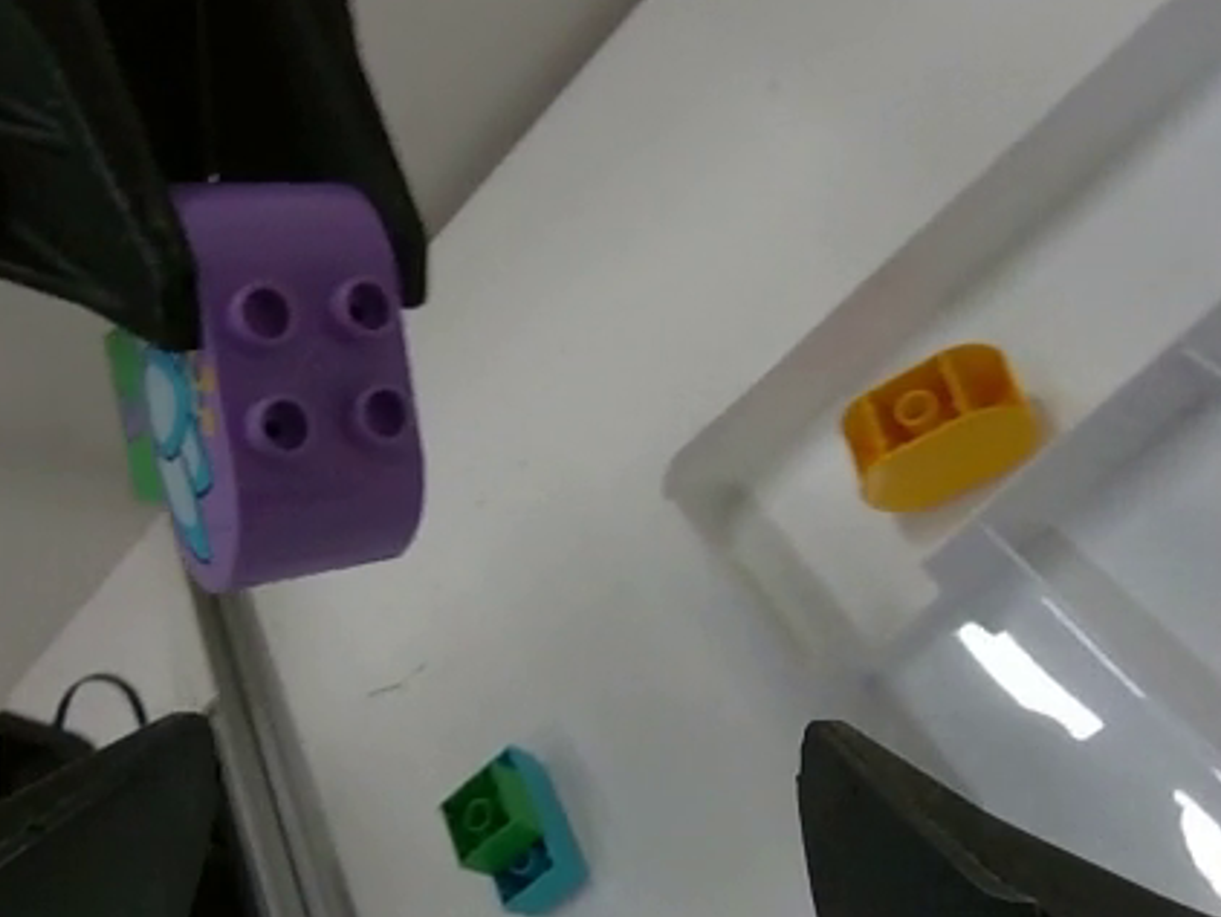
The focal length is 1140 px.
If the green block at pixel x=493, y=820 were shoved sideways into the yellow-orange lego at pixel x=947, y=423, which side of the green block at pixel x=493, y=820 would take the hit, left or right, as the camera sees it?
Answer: right
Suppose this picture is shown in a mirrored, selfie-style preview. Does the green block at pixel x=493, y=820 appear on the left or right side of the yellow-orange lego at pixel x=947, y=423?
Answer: right
